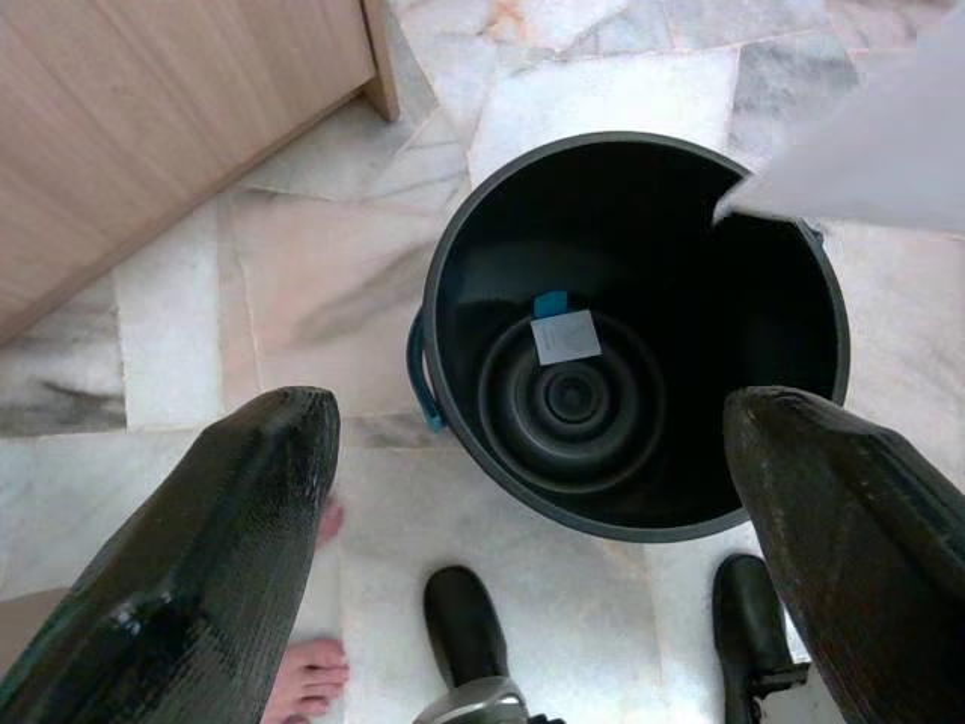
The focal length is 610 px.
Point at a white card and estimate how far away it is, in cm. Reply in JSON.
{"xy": [564, 338], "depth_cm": 69.1}
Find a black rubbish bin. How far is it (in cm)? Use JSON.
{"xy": [605, 441], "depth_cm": 66.2}
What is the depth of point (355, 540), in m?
0.647
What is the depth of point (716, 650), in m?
0.628
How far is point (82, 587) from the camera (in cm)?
5.6
